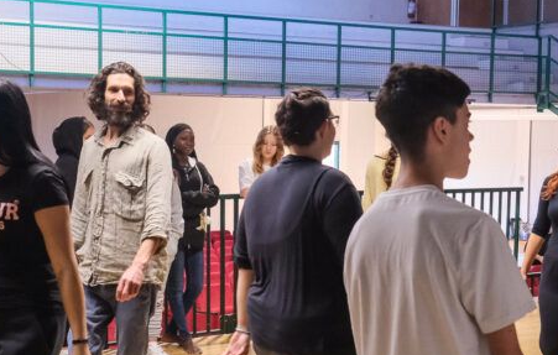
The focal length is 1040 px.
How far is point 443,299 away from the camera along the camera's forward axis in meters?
2.18

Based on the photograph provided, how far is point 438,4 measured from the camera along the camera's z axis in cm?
2414

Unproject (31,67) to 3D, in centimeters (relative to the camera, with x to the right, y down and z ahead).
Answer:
(-391, -173, 1679)

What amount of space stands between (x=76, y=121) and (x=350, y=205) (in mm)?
3166

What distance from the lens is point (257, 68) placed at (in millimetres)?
19432

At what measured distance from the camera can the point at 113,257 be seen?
502 cm

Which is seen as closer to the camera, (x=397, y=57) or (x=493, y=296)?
(x=493, y=296)

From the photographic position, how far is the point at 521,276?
2.23 m

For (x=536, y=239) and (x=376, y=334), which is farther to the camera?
(x=536, y=239)

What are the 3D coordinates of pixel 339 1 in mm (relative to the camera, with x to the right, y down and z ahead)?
(1352, -3872, 23196)

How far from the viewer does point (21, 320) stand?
3405mm

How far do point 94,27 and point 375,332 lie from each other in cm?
1599

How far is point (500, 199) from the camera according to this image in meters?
9.79

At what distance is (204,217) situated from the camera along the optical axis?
851 centimetres

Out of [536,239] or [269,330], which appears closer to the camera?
[269,330]

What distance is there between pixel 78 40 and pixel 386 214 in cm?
1594

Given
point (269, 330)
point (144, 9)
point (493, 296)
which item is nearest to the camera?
point (493, 296)

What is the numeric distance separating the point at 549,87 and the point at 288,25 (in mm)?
5427

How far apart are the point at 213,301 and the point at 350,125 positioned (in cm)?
1089

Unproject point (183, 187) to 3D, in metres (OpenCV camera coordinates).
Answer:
(-0.71, 0.08, 7.78)

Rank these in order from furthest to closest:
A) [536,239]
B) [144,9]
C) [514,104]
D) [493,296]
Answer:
[514,104] → [144,9] → [536,239] → [493,296]

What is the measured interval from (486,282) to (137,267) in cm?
263

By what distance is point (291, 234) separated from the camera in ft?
11.0
